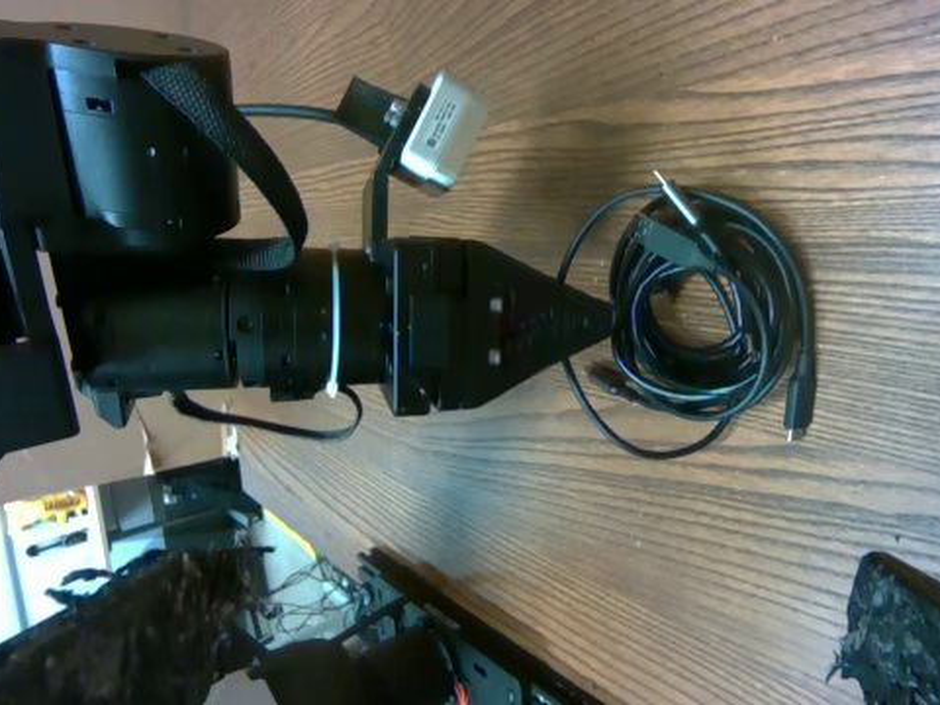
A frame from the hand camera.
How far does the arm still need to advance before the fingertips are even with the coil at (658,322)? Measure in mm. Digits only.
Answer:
237
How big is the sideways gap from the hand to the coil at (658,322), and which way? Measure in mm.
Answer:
right by 58
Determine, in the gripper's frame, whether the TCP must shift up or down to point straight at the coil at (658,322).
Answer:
down
